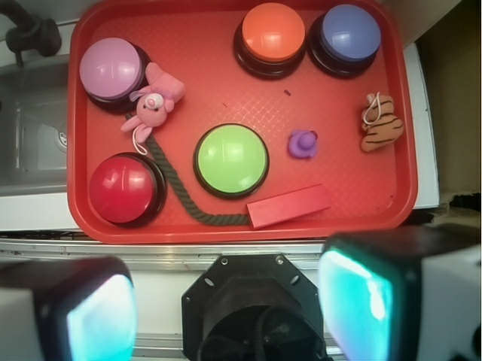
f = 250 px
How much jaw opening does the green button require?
Around 8.0 centimetres, I'd say.
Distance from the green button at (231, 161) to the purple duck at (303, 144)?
Close to 8.1 centimetres.
